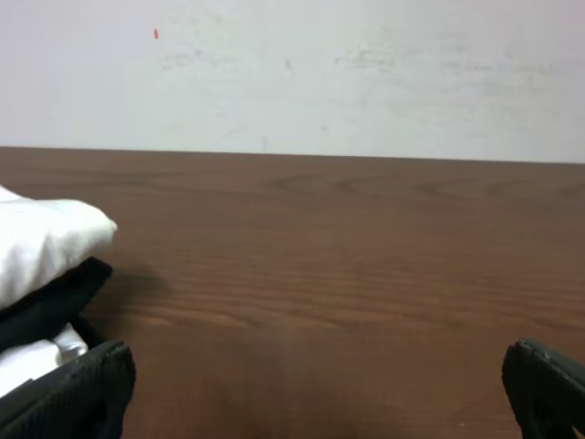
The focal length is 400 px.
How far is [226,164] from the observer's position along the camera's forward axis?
581 mm

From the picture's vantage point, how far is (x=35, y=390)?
7.3 cm

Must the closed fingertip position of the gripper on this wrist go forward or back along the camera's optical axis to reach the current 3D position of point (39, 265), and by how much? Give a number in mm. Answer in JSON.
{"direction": "forward", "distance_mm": 119}

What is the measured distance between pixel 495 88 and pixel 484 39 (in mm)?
69

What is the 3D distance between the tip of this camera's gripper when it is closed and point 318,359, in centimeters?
21.0

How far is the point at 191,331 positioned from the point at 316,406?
0.116m

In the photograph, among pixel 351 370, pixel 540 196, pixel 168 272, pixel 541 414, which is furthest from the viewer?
pixel 540 196

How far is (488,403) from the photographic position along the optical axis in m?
0.259

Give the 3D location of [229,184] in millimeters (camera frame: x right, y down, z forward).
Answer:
(-82, -46, 529)

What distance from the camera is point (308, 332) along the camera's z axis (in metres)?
0.314

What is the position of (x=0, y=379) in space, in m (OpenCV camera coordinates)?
(-0.138, 0.076, 0.197)

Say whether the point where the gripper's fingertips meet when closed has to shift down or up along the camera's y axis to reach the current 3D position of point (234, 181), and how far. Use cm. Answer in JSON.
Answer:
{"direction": "up", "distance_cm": 8.5}

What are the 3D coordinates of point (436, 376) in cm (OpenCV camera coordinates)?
(10.4, 11.3, 27.8)

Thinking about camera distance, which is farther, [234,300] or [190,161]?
[190,161]

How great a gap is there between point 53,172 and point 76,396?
1.853ft

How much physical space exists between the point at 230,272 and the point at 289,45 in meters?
0.316

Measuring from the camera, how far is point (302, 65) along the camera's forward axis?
531mm

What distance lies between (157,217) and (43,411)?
40.3 centimetres

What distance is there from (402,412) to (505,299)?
157 mm

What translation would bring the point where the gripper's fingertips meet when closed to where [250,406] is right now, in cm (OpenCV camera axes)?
(-3.3, 8.9, 16.7)

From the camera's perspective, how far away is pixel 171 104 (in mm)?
572

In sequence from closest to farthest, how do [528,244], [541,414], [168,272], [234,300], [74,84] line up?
[541,414]
[234,300]
[168,272]
[528,244]
[74,84]

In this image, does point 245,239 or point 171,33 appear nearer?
point 245,239

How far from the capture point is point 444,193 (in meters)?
0.510

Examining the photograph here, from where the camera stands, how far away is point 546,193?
51.1 centimetres

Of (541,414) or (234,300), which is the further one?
(234,300)

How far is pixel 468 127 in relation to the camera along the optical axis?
0.560 metres
